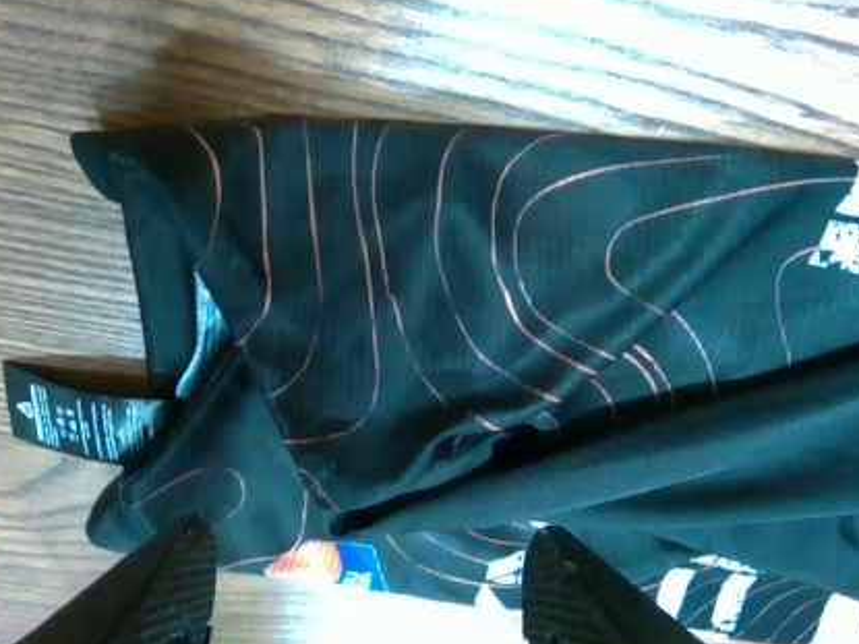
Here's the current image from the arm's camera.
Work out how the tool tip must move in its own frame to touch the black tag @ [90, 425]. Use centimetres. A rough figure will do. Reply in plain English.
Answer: Shift 8 cm left, 4 cm down and 9 cm forward.
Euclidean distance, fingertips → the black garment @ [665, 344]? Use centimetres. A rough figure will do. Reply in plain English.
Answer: About 11 cm.
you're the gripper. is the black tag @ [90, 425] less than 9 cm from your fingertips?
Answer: No
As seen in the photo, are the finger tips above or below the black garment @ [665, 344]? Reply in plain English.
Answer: The finger tips appear below the black garment @ [665, 344] in the photo.
